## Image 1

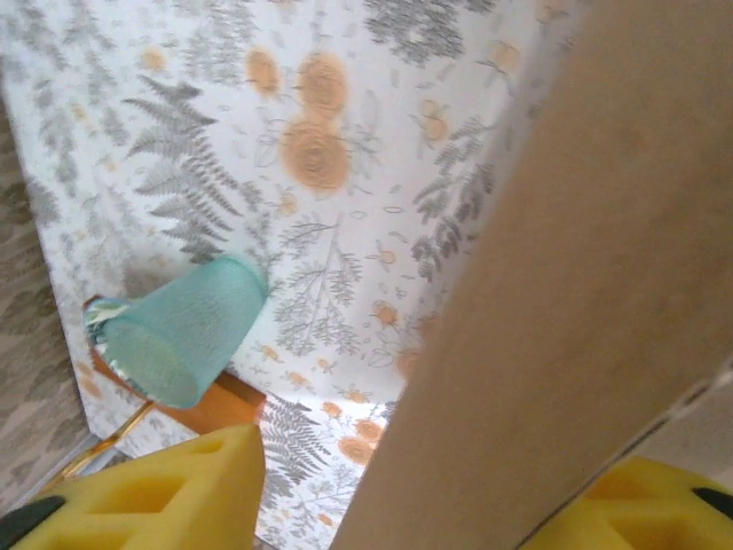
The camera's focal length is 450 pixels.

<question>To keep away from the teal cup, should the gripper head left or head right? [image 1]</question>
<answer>right</answer>
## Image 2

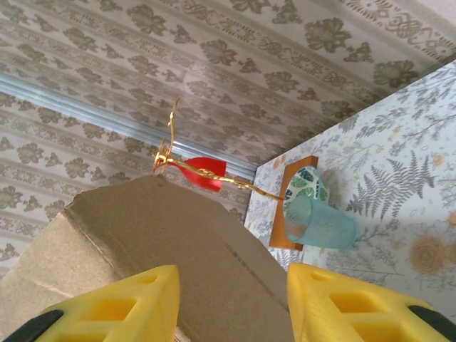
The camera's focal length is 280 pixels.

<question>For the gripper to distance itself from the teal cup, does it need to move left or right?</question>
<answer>left</answer>
